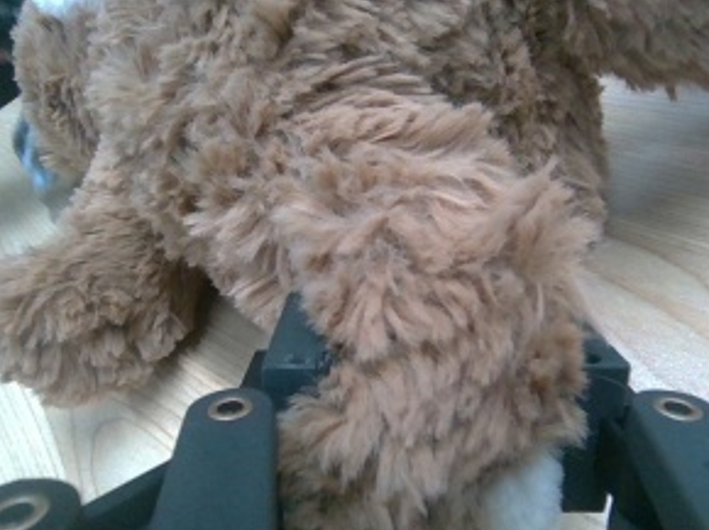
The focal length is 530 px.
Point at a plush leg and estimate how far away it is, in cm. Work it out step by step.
Location: (86, 304)
Endpoints: (34, 249), (157, 361)
Size in pixels = √((157 − 34)² + (361 − 249)²) = 166 px
True size ≈ 4.9 cm
Depth = focal length × true size ÷ size in pixels = 530 × 4.9 ÷ 166 = 15.6 cm
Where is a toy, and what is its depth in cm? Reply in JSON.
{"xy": [336, 150], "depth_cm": 8.6}
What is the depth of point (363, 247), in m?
0.077
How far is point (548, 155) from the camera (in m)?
0.118
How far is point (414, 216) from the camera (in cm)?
7.7
